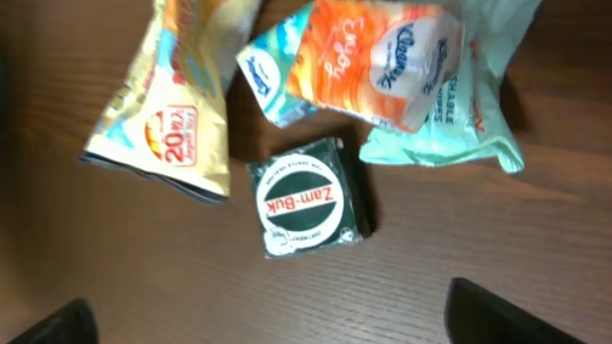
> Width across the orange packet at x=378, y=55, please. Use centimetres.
Maybe 7.3 centimetres.
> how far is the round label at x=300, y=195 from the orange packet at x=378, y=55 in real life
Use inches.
Looks like 3.6 inches.
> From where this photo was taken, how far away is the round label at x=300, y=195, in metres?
Approximately 0.236 metres.
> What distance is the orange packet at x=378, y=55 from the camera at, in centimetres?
About 17.8 centimetres.
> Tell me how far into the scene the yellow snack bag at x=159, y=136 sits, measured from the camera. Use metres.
Approximately 0.238 metres.
